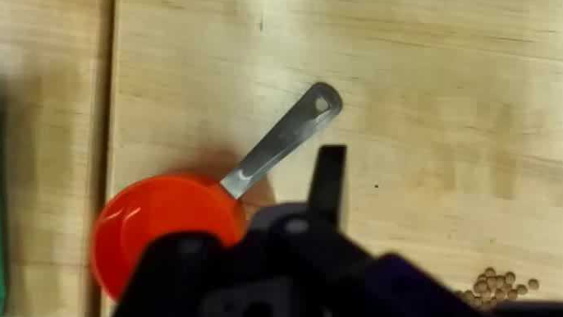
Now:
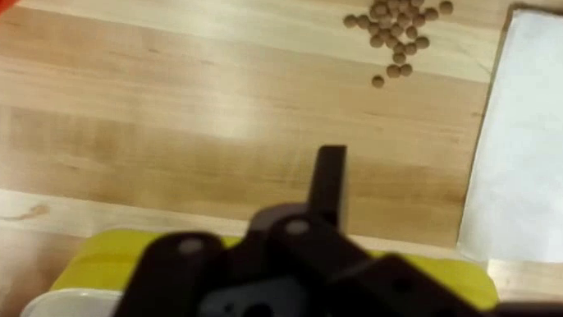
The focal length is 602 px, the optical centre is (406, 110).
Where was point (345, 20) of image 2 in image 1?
hidden
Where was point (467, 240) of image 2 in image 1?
out of view
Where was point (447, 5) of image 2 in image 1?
[534, 282]
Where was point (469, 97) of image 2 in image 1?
out of view
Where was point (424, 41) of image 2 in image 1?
hidden
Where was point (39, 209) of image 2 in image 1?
out of view
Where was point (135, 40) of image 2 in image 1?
hidden
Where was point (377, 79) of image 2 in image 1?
out of view
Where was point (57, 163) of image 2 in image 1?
out of view
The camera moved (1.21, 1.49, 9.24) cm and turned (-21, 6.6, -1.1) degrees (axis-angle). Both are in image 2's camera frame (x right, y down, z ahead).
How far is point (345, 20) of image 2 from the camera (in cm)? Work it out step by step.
In image 1: hidden, so can't triangulate
Depth by eye ~ 26.8 cm
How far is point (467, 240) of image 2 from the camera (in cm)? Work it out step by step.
In image 1: out of view, so can't triangulate
Depth by eye ~ 33.6 cm
